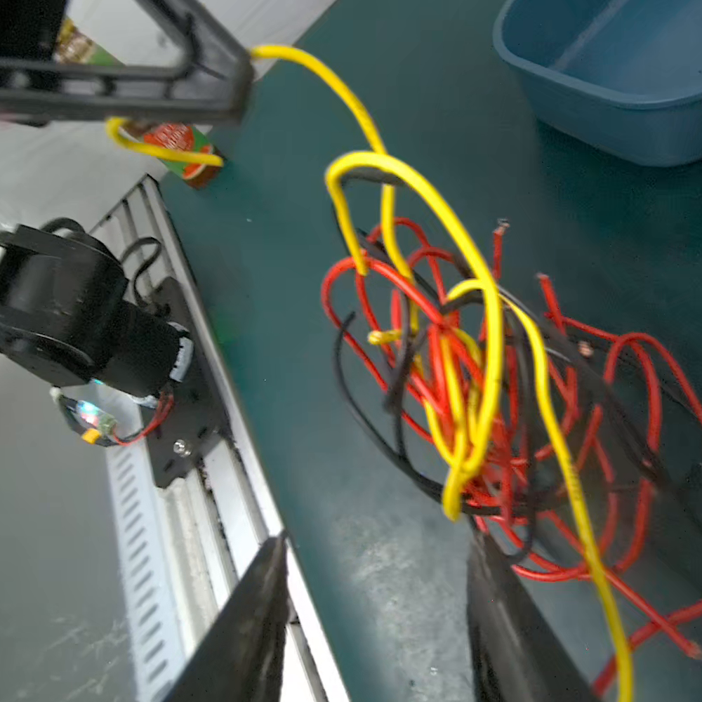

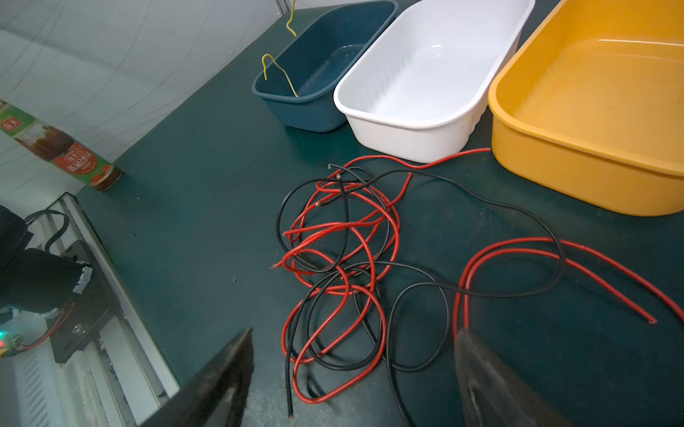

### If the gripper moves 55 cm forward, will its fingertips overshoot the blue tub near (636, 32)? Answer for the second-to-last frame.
Yes

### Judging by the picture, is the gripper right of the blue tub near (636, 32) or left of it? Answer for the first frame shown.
Left

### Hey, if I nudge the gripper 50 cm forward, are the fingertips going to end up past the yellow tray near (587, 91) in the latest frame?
Yes

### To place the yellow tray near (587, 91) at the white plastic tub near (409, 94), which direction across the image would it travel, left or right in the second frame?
Left

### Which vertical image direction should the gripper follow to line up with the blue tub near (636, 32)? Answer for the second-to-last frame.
Up

